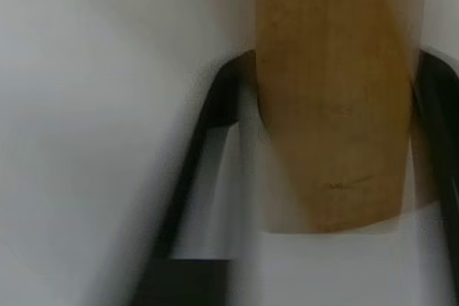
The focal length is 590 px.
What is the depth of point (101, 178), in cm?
15.8
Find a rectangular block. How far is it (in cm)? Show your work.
Pixel: (335, 77)
Edges: (254, 77), (412, 83)
Size in the image = √((412 - 254)² + (83 - 77)²) = 158 px
Physical size ≈ 3.5 cm
Depth = focal length · physical size / size in the image = 590 · 3.5 / 158 = 13.1 cm
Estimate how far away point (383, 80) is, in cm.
13.1
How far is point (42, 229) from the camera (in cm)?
16.3
